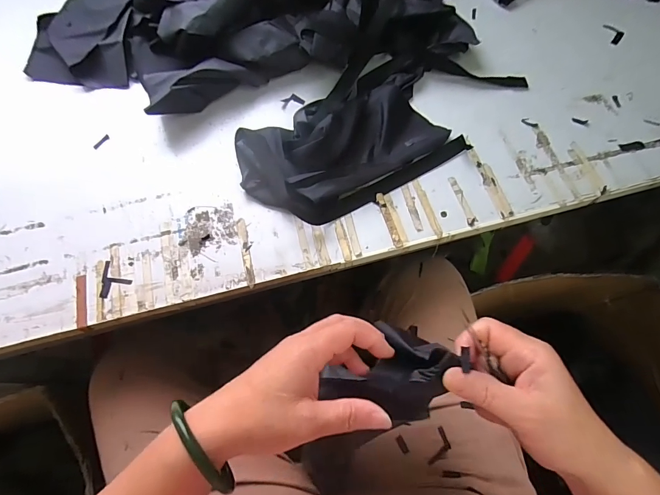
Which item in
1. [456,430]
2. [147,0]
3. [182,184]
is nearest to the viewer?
[456,430]

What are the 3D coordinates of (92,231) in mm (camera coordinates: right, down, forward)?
(-287, -19, 451)

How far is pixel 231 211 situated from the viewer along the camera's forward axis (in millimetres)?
464

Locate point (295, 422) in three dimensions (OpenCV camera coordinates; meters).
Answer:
(-0.023, 0.114, 0.241)

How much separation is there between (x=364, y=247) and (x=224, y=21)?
13.69 inches

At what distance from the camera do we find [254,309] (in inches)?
33.50

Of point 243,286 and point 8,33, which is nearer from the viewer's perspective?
point 243,286

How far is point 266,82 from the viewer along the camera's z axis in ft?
1.738

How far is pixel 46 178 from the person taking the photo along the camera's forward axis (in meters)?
0.480

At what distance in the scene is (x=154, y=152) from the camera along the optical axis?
0.497 m

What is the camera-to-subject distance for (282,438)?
24.0cm

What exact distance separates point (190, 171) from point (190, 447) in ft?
1.158

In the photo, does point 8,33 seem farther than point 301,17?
Yes

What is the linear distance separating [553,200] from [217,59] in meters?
0.475

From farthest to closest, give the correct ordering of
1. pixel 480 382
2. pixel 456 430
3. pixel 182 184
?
1. pixel 182 184
2. pixel 456 430
3. pixel 480 382

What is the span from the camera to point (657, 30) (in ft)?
1.847

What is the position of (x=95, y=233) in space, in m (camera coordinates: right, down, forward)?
(-0.282, -0.016, 0.450)

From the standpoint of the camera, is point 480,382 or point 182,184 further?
point 182,184

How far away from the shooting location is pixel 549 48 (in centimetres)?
56.4

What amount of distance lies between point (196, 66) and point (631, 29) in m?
0.647

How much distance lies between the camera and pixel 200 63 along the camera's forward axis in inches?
19.50

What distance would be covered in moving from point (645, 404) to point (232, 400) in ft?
3.094

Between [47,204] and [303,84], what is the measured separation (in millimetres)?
369
